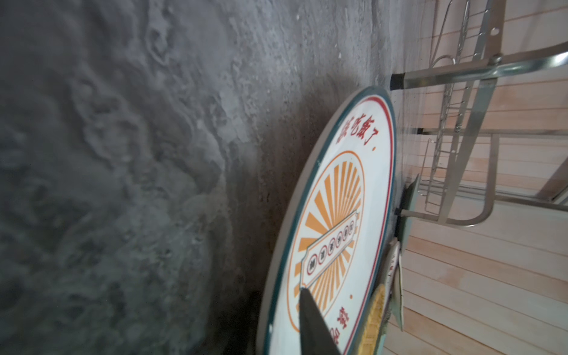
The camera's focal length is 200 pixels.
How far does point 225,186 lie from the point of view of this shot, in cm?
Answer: I'd say 7.1cm.
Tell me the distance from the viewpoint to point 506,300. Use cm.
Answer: Roughly 61.8cm.
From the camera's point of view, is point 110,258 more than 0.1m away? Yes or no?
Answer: no
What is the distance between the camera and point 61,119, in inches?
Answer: 1.5in or so.
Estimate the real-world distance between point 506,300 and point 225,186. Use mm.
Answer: They're about 949mm apart.
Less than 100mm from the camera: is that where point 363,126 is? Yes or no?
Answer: no
